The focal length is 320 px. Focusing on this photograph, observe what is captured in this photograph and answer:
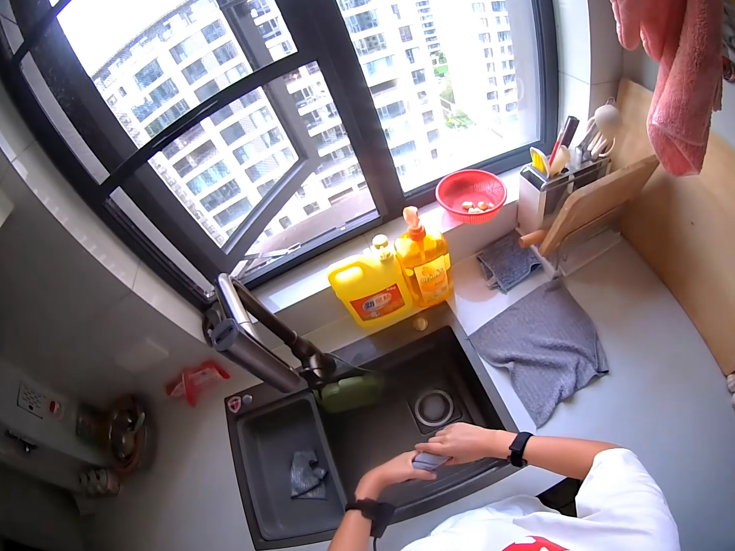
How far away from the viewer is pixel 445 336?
2.625 feet

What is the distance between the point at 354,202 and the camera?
0.992 metres

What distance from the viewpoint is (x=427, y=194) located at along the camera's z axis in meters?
0.758

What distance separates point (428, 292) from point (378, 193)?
0.253m

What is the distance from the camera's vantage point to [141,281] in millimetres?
577

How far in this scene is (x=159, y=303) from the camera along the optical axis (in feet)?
2.015

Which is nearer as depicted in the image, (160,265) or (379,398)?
(160,265)

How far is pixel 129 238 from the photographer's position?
0.565 meters

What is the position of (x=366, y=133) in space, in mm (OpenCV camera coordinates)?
(-4, -281, 582)

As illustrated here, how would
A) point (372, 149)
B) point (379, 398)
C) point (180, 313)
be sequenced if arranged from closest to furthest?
point (372, 149) → point (180, 313) → point (379, 398)

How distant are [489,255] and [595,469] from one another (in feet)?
1.923

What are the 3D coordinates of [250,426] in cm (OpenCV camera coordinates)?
(-32.2, 40.7, 74.3)

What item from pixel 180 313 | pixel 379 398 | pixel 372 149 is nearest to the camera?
pixel 372 149

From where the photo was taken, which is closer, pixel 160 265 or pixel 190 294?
pixel 160 265

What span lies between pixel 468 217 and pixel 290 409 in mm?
643

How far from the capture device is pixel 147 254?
0.613 meters

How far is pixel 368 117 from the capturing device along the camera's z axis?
0.562 metres

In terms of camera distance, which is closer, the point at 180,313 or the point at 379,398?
the point at 180,313

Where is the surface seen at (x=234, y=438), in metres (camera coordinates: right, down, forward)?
(-0.359, 0.430, 0.704)

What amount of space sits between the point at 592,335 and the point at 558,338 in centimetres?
8.6

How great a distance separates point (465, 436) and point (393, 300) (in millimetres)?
336

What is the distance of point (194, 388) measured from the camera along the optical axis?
78.3cm

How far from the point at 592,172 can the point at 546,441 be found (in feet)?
2.117
